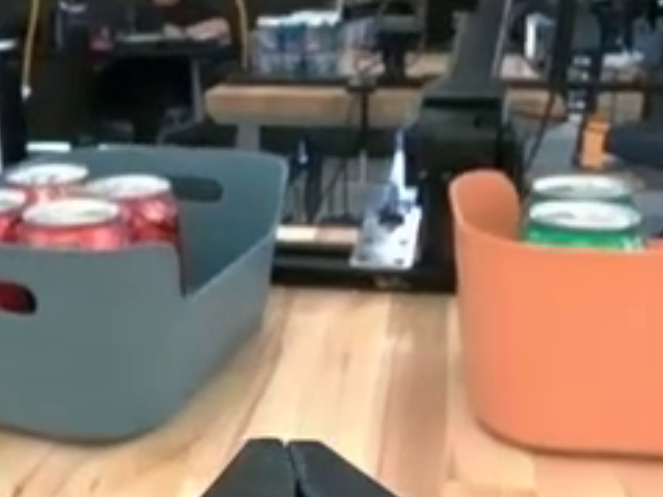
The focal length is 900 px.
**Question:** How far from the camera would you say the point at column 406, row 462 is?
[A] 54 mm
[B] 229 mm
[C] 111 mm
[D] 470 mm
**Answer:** D

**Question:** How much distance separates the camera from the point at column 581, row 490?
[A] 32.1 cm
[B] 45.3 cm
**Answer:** B

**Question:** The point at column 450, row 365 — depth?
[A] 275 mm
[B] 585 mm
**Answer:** B

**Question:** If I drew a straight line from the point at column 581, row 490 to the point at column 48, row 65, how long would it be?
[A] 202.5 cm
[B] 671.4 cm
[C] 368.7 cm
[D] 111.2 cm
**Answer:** C

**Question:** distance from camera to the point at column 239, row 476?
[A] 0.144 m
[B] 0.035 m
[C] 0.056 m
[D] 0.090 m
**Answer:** D

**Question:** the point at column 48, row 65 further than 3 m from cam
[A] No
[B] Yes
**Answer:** B

